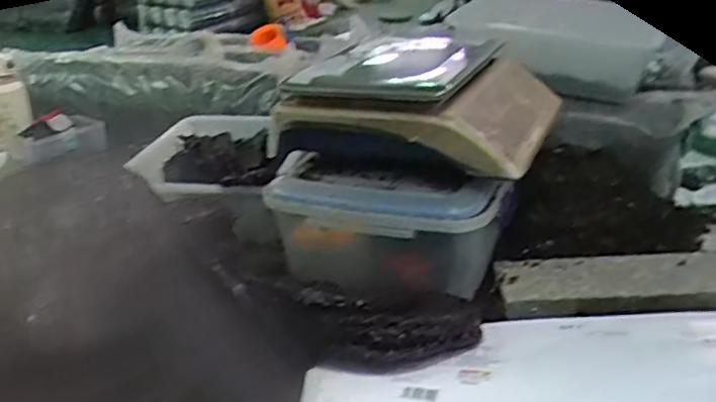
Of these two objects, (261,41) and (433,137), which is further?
(261,41)

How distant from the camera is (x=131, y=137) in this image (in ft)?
4.89

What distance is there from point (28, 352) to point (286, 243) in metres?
0.37

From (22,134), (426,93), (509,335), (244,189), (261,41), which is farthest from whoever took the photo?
(261,41)

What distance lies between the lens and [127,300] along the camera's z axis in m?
0.64

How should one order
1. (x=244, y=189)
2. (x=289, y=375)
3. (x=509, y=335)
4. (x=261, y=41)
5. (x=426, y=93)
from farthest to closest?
1. (x=261, y=41)
2. (x=244, y=189)
3. (x=426, y=93)
4. (x=509, y=335)
5. (x=289, y=375)

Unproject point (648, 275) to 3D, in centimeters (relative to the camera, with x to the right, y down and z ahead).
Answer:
(39.0, 10.0, 90.1)

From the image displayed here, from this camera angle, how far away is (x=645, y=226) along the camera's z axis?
38.25 inches

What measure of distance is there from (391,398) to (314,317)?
0.355 ft

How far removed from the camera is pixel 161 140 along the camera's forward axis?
1183mm

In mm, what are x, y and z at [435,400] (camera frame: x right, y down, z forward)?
(72, 185, 623)

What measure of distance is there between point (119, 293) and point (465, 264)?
1.344ft

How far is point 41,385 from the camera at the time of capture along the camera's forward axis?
1.975 ft

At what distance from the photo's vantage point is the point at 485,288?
87.4cm

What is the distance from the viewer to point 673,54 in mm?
1305

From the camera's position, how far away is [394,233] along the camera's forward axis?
81.8 cm

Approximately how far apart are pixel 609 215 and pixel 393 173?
1.079 ft

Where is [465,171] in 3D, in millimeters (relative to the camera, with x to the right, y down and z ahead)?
(135, -37, 843)

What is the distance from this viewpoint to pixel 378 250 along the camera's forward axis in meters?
0.84

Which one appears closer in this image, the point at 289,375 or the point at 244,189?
the point at 289,375

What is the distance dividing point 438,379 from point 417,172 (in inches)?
11.79

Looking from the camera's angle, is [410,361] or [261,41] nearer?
[410,361]

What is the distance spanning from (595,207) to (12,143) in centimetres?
116.8
